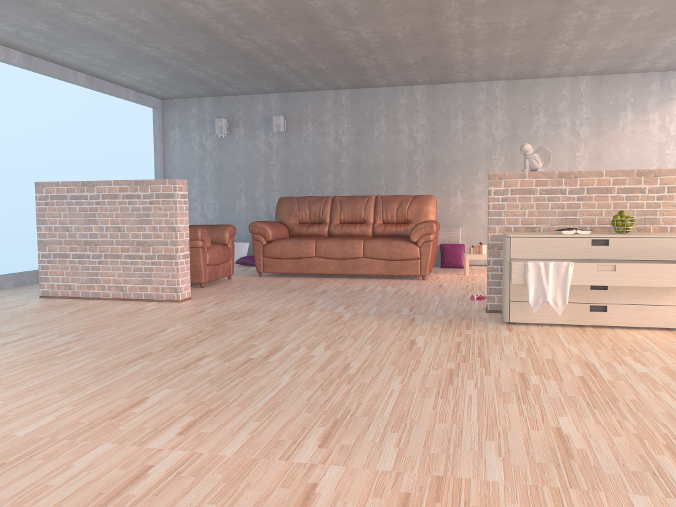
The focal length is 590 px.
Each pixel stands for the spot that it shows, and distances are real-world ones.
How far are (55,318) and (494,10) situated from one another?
170 inches

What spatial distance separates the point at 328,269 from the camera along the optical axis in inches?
263

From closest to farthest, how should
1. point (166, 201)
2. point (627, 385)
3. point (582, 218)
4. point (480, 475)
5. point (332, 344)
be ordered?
point (480, 475) < point (627, 385) < point (332, 344) < point (582, 218) < point (166, 201)

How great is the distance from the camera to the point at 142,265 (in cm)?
510

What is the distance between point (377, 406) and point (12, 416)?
1419mm

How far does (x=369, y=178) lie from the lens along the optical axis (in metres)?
8.26

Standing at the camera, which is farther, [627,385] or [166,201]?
[166,201]

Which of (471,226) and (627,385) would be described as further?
(471,226)

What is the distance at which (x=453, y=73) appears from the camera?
732 centimetres

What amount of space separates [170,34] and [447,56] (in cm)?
295

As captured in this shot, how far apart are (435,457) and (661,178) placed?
3187 mm

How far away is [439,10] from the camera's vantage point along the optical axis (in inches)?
196

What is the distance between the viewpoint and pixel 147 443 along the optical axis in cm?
200

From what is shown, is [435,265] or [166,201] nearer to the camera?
[166,201]

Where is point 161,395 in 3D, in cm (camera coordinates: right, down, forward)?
(-76, 61, 251)

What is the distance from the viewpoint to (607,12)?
5054mm

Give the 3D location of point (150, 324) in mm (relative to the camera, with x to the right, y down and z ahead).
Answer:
(-1310, 495, 4083)

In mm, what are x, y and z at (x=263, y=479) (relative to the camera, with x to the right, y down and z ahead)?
(-221, 666, 1725)

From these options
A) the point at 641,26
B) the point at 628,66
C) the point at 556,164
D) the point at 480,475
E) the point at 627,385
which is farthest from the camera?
the point at 556,164

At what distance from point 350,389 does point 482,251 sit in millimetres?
4790

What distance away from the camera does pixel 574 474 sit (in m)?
1.74

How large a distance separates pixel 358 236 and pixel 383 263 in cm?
67

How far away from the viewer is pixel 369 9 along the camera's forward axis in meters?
4.94
